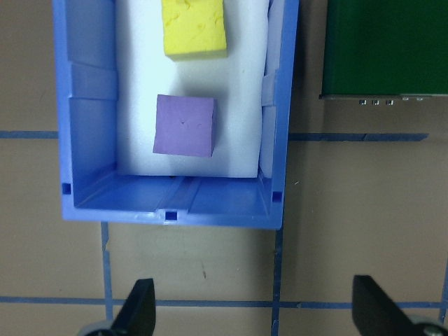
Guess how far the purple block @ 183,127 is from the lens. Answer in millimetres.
311
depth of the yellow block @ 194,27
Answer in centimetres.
29.4
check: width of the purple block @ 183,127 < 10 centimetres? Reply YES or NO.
YES.
